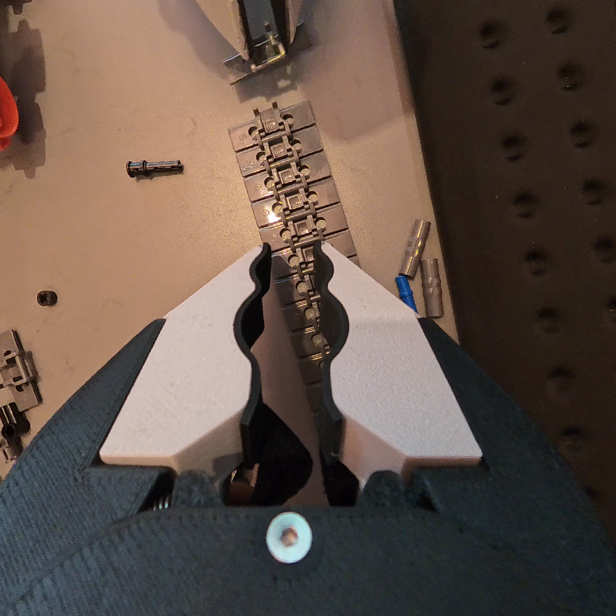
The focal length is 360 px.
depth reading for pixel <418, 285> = 16.0 cm
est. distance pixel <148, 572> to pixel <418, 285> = 13.9 cm
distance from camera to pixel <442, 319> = 16.0 cm
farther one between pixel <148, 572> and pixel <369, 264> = Pixel <369, 264>
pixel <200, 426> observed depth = 6.8 cm
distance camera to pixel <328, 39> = 15.6 cm
